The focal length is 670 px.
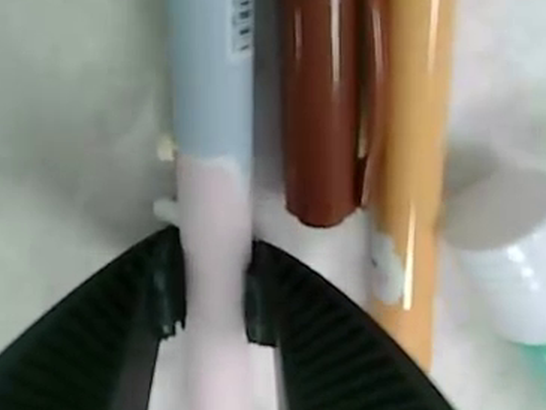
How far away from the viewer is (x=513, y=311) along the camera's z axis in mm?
118

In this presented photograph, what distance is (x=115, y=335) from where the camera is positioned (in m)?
0.102

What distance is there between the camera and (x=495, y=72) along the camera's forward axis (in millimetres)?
114

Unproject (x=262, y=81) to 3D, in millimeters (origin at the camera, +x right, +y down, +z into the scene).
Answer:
(-2, -22, 121)

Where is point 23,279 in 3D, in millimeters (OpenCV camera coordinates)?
(-47, 14, 127)

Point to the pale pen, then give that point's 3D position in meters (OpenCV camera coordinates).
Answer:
(204,2), at (-0.011, -0.031, 0.103)

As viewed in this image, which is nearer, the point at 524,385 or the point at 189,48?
the point at 189,48

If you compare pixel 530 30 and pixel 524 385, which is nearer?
pixel 530 30

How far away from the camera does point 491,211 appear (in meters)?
0.117

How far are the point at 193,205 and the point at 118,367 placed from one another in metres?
0.033

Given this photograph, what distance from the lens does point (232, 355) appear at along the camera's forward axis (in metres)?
0.132

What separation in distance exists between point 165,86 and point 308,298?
0.043 m

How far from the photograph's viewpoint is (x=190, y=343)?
5.19 inches

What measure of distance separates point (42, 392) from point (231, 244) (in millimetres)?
43

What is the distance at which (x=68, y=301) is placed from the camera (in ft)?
0.351

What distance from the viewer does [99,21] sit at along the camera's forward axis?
107mm

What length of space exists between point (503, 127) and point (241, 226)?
0.160ft
